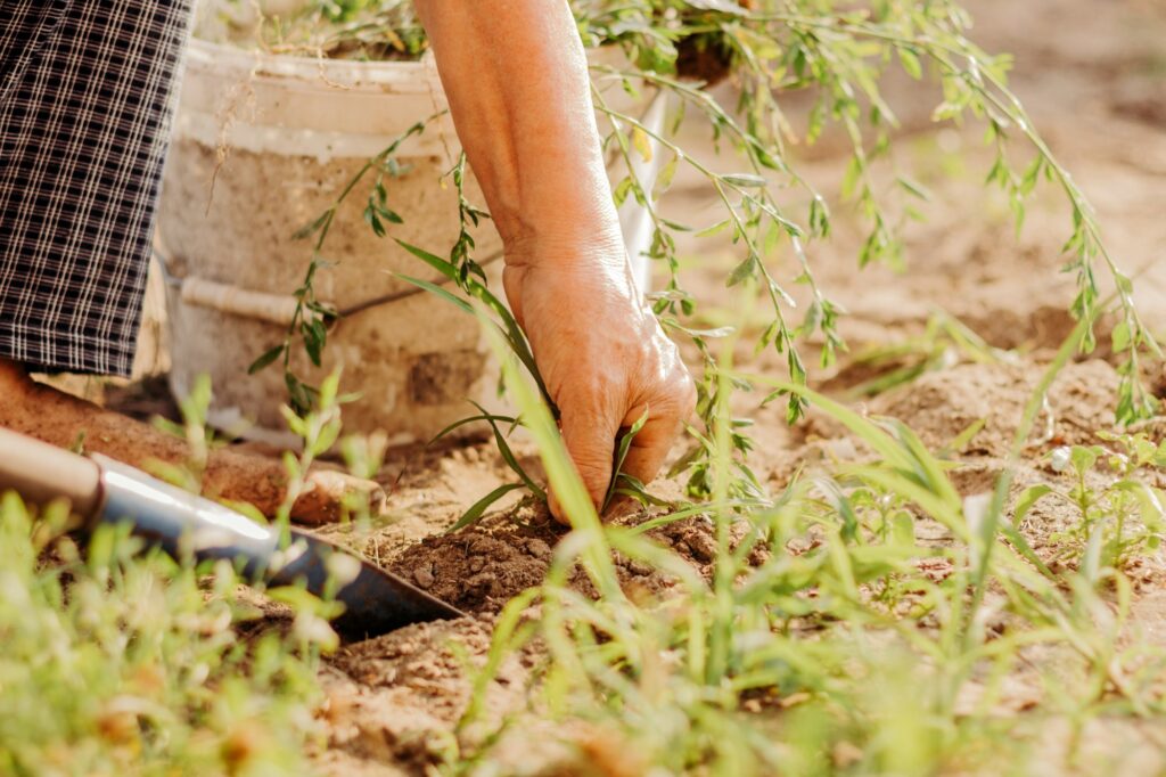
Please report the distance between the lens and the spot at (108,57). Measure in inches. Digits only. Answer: 35.5
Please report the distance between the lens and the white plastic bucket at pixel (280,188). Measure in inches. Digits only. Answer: 37.9
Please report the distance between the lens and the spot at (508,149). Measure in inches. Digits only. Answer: 32.4
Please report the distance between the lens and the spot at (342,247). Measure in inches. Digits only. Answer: 38.2
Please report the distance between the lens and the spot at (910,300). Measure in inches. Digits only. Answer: 49.7
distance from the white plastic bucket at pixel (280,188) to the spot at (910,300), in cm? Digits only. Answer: 51.0
